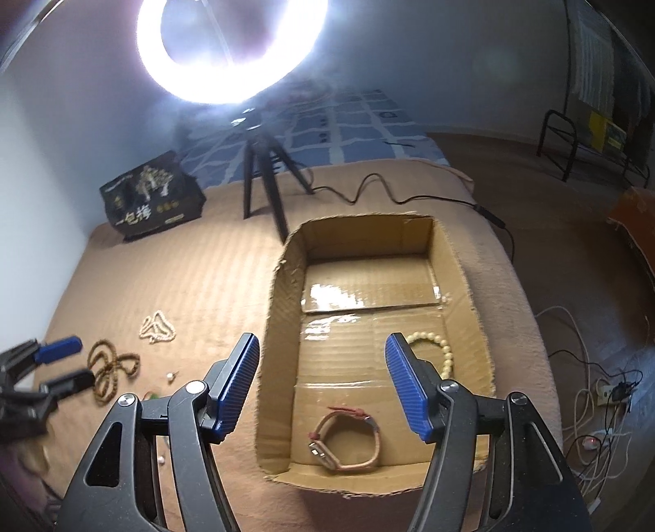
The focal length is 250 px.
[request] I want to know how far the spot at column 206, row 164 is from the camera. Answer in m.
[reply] Around 0.69 meters.
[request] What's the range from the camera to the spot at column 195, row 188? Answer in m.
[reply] 0.45 meters from the camera.
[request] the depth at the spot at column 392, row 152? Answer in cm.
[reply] That's 54 centimeters.
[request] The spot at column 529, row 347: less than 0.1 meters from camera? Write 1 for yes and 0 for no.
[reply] 0
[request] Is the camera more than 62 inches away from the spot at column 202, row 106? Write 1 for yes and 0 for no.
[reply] 0
